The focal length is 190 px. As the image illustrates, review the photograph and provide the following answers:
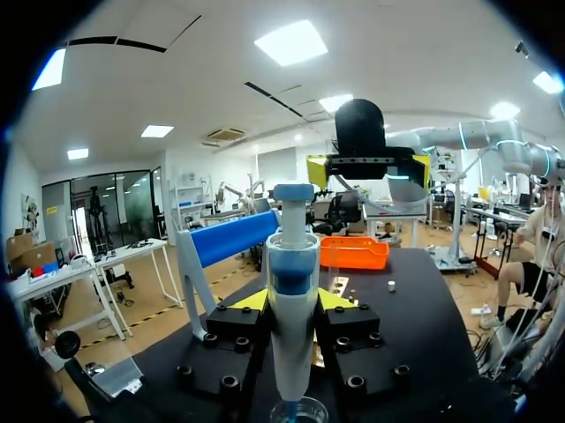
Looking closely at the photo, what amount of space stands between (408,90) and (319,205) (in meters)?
3.075

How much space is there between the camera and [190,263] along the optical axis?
27.2 cm

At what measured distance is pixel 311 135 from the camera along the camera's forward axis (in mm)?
4655

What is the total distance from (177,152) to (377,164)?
532.0 centimetres

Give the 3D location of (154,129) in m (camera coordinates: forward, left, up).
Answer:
(2.520, 2.611, 1.735)

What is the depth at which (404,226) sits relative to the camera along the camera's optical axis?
4133 mm

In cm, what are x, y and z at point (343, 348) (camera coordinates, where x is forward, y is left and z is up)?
(6.6, -2.3, -5.6)

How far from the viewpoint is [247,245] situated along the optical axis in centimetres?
39.8

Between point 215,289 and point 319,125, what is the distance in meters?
3.919

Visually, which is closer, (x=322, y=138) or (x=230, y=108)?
(x=230, y=108)

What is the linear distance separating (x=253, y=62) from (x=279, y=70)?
372 millimetres

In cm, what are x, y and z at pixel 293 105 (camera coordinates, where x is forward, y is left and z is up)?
(290.1, -3.2, 206.2)

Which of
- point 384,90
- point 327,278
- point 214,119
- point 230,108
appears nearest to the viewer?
point 327,278

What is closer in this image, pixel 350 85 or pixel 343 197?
pixel 350 85

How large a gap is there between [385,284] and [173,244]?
5.133m

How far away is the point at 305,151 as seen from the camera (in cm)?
567.6

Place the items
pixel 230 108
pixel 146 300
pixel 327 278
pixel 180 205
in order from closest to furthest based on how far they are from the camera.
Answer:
pixel 327 278 < pixel 146 300 < pixel 230 108 < pixel 180 205

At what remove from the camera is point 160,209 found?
4.742 m

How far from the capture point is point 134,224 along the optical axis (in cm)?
402.4

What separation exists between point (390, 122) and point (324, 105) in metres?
1.782

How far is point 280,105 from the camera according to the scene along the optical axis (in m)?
2.852

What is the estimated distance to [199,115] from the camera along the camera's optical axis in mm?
2639

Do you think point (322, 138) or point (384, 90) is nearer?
point (384, 90)
